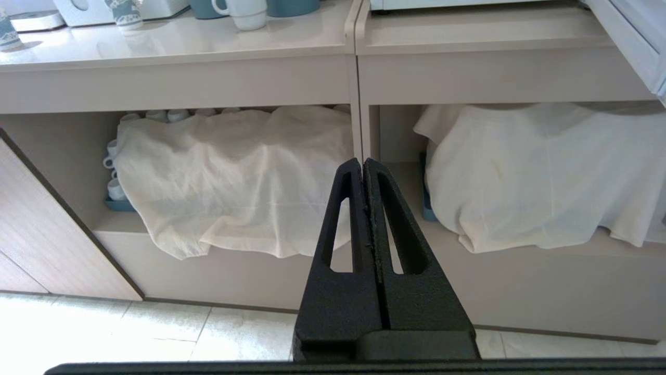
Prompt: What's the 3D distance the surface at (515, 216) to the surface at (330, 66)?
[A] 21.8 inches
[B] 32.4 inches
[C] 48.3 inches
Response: [A] 21.8 inches

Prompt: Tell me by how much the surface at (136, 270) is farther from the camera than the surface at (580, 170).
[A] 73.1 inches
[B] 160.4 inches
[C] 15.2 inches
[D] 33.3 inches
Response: [C] 15.2 inches

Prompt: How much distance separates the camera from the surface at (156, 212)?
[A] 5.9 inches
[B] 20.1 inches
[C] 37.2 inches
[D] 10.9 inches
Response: [C] 37.2 inches

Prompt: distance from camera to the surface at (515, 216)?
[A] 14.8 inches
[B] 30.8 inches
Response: [B] 30.8 inches

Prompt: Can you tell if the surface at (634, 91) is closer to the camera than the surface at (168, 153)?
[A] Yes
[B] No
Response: [A] Yes

